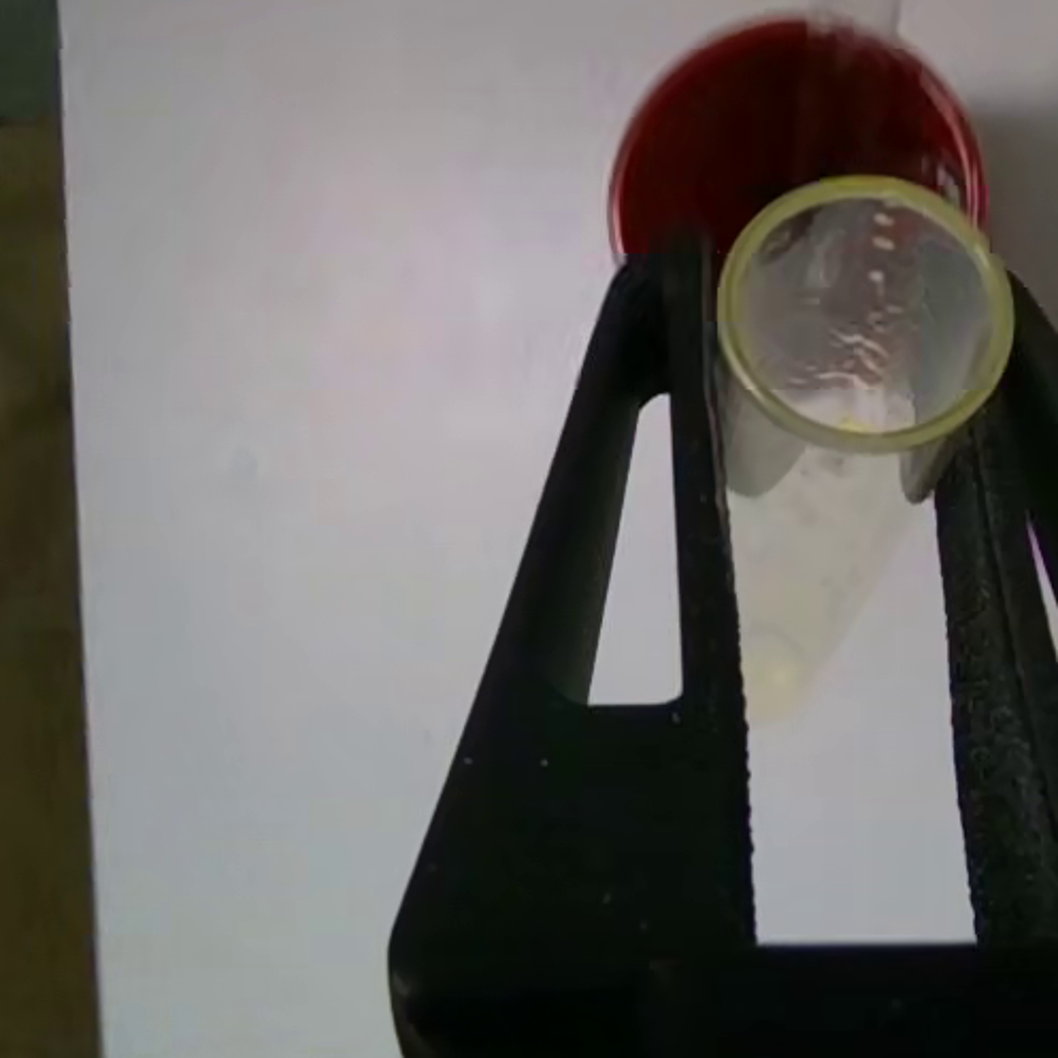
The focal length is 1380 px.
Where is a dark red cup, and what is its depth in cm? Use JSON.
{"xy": [797, 101], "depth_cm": 33.4}
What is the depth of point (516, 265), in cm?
41.3
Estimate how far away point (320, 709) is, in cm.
42.2
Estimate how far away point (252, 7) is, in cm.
44.4
